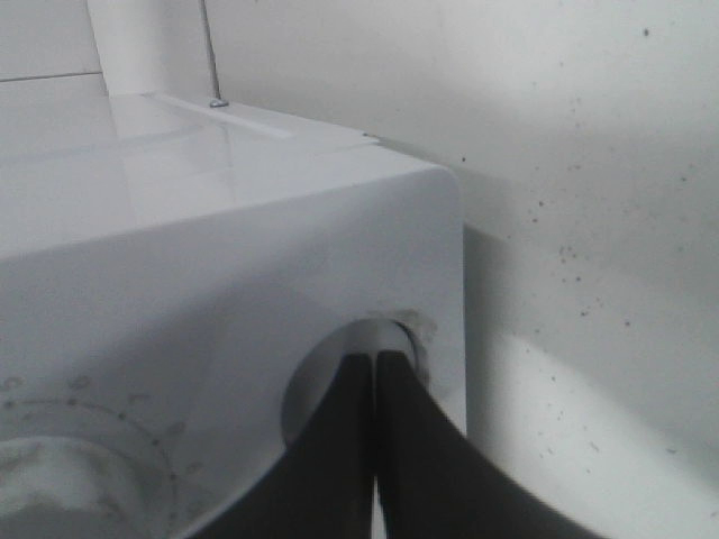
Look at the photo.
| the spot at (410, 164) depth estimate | 12 centimeters |
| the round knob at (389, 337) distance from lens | 12 centimeters |
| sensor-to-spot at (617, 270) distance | 11 centimeters |
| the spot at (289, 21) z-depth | 22 centimeters |
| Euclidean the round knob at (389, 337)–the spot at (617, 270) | 5 centimeters |
